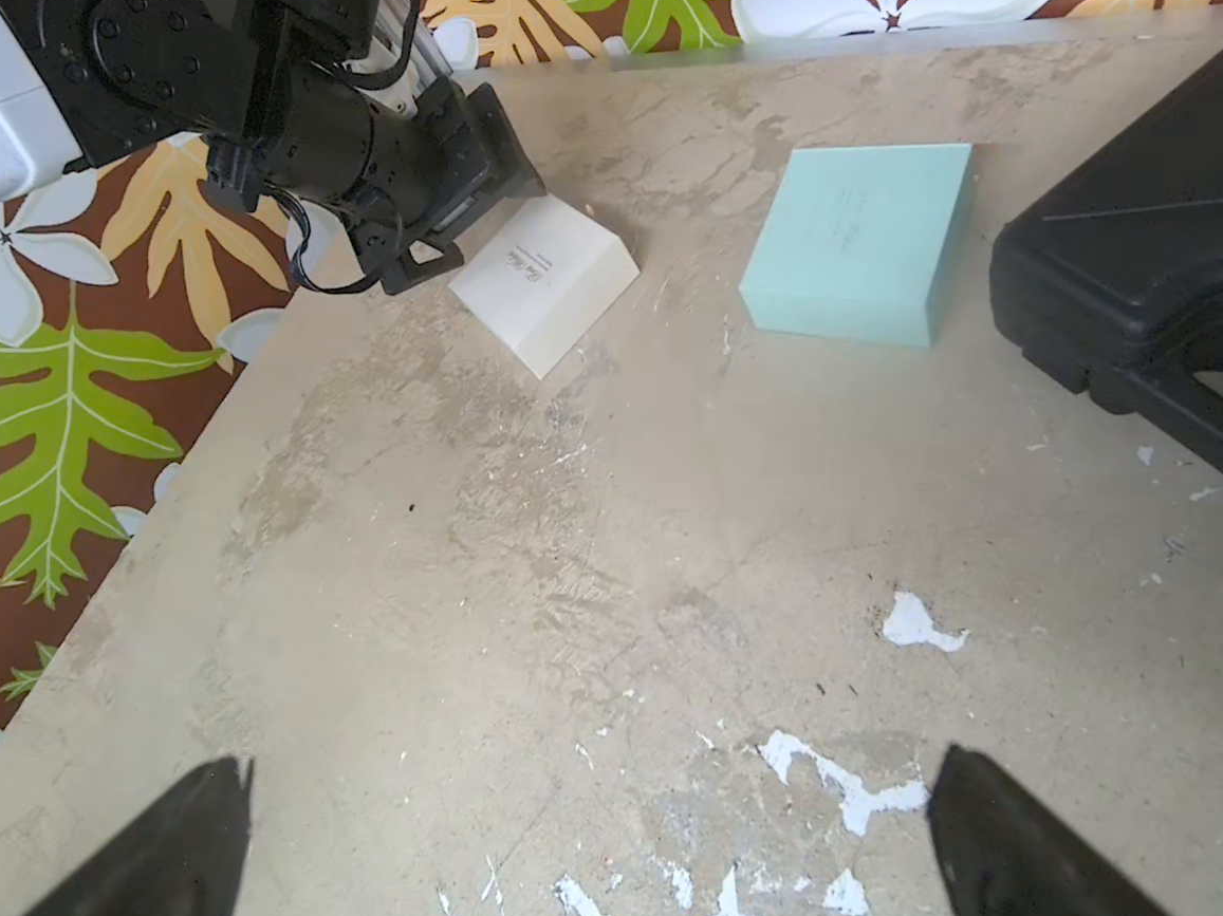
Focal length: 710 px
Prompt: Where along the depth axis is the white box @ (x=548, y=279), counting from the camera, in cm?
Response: That's 44.7 centimetres.

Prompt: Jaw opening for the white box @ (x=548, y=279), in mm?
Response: Around 93 millimetres, I'd say.

